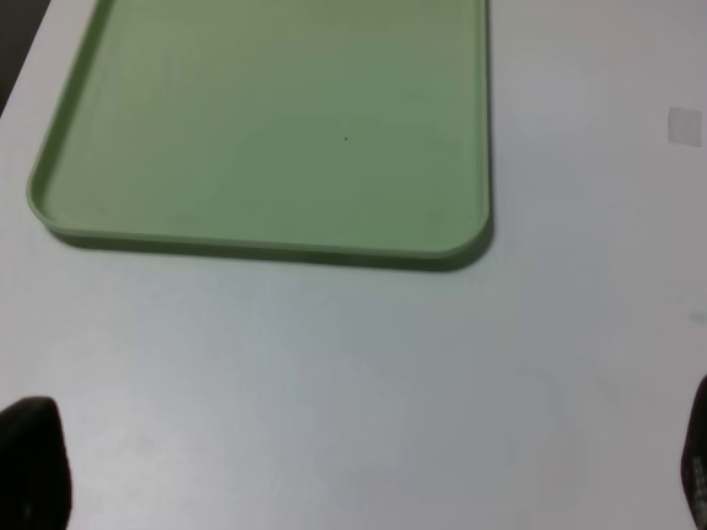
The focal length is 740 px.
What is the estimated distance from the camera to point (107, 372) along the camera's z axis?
15.24 inches

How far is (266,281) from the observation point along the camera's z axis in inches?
16.35

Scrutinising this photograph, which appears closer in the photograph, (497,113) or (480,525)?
(480,525)

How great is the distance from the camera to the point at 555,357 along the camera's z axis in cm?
39.1

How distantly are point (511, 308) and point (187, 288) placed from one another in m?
0.178

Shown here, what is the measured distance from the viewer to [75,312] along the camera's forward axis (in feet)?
1.330

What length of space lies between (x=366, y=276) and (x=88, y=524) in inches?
7.29

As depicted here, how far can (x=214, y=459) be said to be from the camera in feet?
1.192

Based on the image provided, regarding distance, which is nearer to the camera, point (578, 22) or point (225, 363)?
point (225, 363)

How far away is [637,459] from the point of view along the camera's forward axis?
36.4 cm

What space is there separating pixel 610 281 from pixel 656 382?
6.0 cm

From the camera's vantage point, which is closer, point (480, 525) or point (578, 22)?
point (480, 525)

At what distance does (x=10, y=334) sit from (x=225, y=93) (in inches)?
7.83

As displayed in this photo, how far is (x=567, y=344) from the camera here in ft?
1.298

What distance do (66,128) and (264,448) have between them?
0.245 m

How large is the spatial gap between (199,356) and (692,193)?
29.9 centimetres

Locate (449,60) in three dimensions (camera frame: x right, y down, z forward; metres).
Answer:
(0.065, -0.137, 0.501)

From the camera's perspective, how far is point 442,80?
492 mm

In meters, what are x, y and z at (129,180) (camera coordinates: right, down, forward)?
(-0.135, -0.051, 0.449)

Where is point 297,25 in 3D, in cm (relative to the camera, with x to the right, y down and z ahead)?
(-3.9, -16.7, 51.9)

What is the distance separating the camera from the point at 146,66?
499 millimetres
